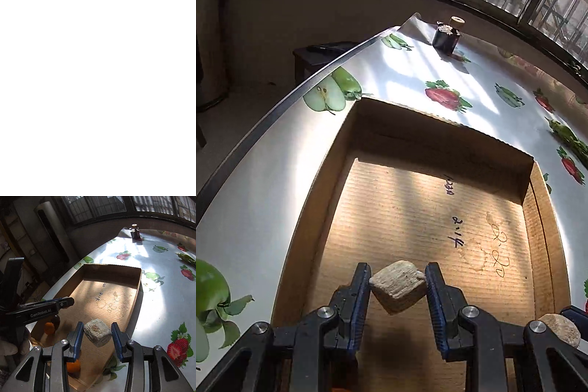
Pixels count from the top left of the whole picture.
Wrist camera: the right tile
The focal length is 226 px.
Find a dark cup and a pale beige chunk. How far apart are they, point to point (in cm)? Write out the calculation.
Dark cup: pixel (447, 37), depth ≈ 40.3 cm
Pale beige chunk: pixel (399, 287), depth ≈ 10.8 cm
Difference in the image plane ≈ 45.5 cm
Depth difference = 40.3 − 10.8 = 29.5 cm
Total distance = √(difference in the image plane² + depth difference²) = √(45.5² + 29.5²) = 54.2 cm
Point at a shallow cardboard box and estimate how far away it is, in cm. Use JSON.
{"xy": [541, 220], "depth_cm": 20.0}
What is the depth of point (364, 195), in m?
0.180
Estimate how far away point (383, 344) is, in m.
0.128
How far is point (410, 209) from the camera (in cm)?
18.4
